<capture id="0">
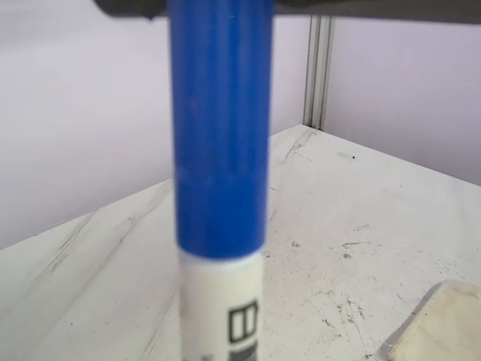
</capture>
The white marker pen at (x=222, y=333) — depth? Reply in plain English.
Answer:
Estimated at 5.3 cm.
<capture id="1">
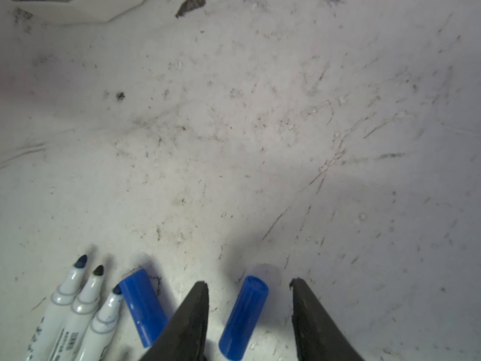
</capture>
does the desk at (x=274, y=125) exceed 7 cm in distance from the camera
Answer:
yes
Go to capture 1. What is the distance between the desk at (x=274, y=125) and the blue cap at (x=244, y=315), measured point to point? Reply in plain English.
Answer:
Looks like 9.2 cm.
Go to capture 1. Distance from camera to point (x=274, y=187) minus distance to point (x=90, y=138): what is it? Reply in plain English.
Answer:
-2.2 cm, approximately.
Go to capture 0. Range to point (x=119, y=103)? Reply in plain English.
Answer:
49.5 cm or so.
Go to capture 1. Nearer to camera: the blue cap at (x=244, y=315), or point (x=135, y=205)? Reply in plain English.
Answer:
The blue cap at (x=244, y=315) is closer.
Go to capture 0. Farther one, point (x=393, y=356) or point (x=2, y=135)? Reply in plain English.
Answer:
Probably point (x=2, y=135).
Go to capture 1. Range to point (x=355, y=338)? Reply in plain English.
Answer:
Maybe 10.0 cm.
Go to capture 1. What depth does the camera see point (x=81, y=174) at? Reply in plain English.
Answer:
13.2 cm from the camera.
